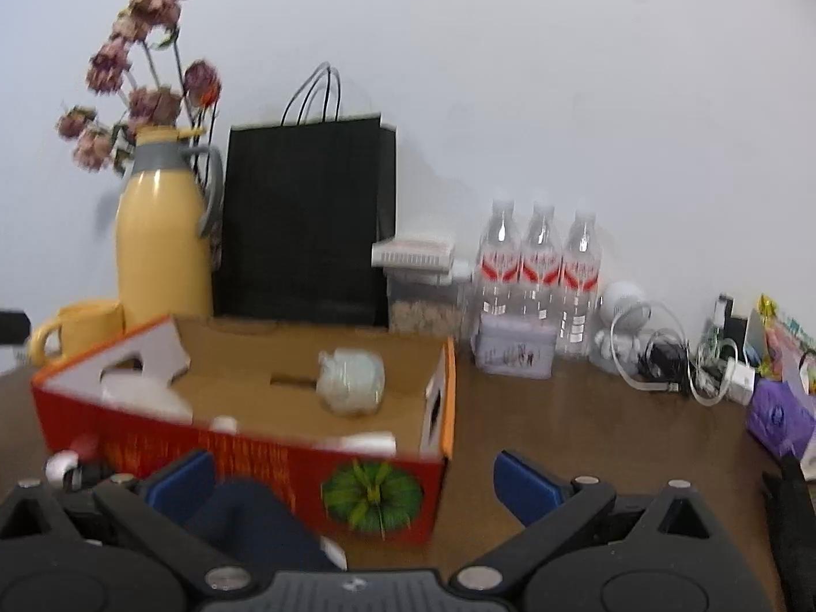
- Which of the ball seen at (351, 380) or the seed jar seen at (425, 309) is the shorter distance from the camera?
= ball
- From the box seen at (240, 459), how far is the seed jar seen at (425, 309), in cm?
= 36.8
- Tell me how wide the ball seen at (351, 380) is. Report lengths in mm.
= 63
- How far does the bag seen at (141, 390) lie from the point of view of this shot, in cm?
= 33.3
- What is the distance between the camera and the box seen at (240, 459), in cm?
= 24.3
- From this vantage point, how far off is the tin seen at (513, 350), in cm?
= 52.7
